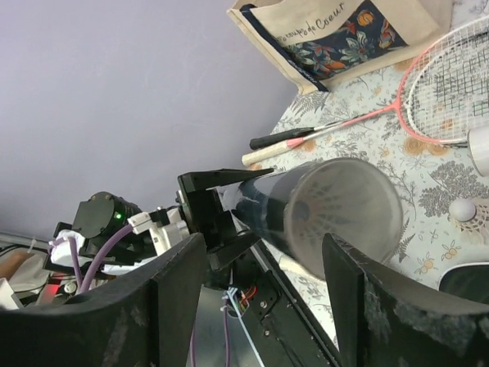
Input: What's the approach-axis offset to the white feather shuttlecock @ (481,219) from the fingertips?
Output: 15 centimeters
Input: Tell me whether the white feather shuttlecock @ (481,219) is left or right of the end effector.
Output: right
